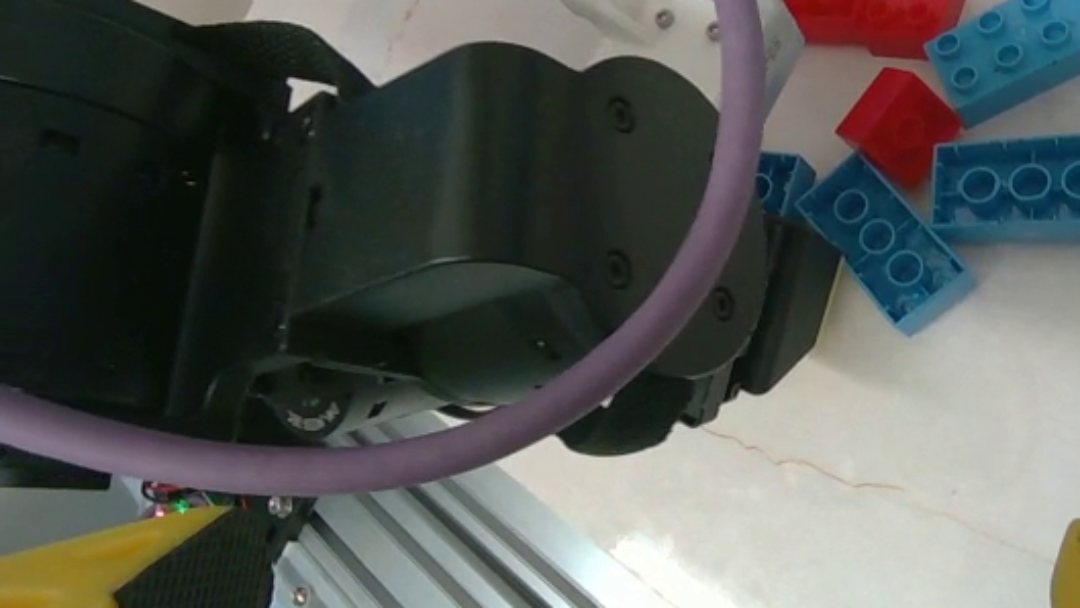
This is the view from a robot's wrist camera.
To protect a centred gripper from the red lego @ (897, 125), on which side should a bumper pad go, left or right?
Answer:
Right.
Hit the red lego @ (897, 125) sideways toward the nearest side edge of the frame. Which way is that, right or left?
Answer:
Right.
